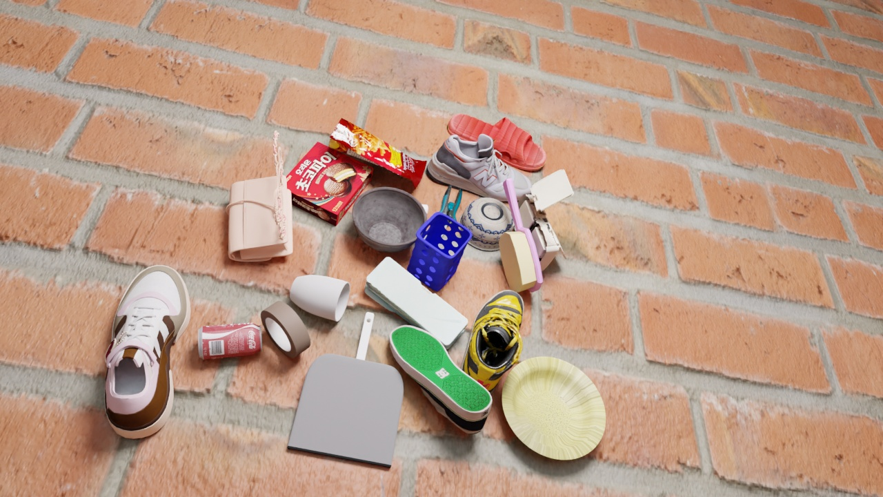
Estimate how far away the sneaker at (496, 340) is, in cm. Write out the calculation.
Edge pixels: (514, 291), (488, 390)
True size across the line of sight ≈ 18.1 cm
Size in pixels = √((514 − 488)² + (390 − 291)²) = 102 px
Focal length ≈ 630 px
Depth = focal length × true size ÷ size in pixels = 630 × 18.1 ÷ 102 = 111.8 cm
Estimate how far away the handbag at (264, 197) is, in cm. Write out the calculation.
Edge pixels: (274, 131), (276, 257)
True size across the line of sight ≈ 22.4 cm
Size in pixels = √((276 − 274)² + (257 − 131)²) = 126 px
Depth = focal length × true size ÷ size in pixels = 630 × 22.4 ÷ 126 = 112.0 cm
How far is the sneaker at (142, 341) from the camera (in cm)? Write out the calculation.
Edge pixels: (161, 264), (127, 438)
True size across the line of sight ≈ 27.2 cm
Size in pixels = √((161 − 127)² + (438 − 264)²) = 177 px
Depth = focal length × true size ÷ size in pixels = 630 × 27.2 ÷ 177 = 96.8 cm
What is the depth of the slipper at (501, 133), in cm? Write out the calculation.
Edge pixels: (452, 117), (544, 163)
True size across the line of sight ≈ 24.2 cm
Size in pixels = √((544 − 452)² + (163 − 117)²) = 103 px
Depth = focal length × true size ÷ size in pixels = 630 × 24.2 ÷ 103 = 148.0 cm
